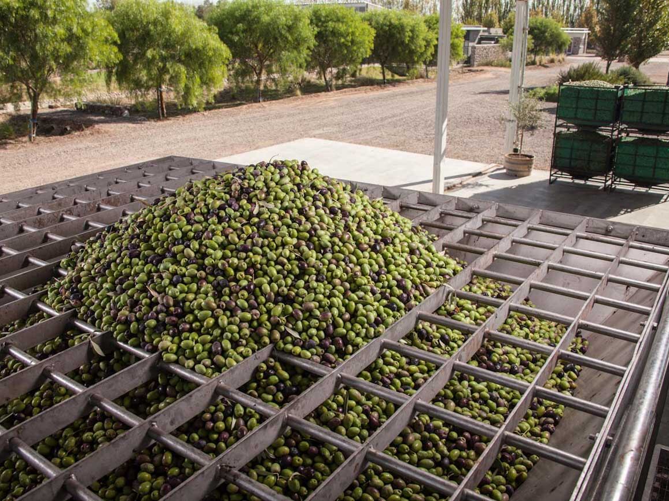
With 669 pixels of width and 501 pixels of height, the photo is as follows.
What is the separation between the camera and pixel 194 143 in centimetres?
1387

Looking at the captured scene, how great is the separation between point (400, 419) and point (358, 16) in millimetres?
24339

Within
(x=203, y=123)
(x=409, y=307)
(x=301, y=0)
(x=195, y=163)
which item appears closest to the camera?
(x=409, y=307)

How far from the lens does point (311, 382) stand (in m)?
2.57

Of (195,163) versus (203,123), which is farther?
(203,123)

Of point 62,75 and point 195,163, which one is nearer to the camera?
point 195,163

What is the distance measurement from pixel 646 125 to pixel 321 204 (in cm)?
688

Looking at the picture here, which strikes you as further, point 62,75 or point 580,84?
point 62,75

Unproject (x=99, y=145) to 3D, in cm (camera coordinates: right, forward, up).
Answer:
(-599, 1416, 268)

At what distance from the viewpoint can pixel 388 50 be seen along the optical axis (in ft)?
88.6

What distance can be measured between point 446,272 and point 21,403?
2.39 m

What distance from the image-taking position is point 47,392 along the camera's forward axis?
2.55m

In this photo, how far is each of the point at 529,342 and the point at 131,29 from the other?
1695 cm

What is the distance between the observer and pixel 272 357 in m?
2.63

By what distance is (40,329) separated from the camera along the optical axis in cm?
284

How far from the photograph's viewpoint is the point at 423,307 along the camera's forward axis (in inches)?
119

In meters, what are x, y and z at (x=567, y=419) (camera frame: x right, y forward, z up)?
(1.17, 2.87, -0.85)

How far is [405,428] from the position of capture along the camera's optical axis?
246 centimetres

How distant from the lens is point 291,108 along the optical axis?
19921 mm

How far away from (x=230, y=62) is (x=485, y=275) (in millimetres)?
19866

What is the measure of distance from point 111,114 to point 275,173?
1714cm

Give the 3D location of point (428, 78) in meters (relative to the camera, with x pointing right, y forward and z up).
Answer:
(4.92, 29.56, 9.00)

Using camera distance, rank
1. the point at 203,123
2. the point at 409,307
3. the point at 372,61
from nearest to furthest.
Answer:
the point at 409,307
the point at 203,123
the point at 372,61
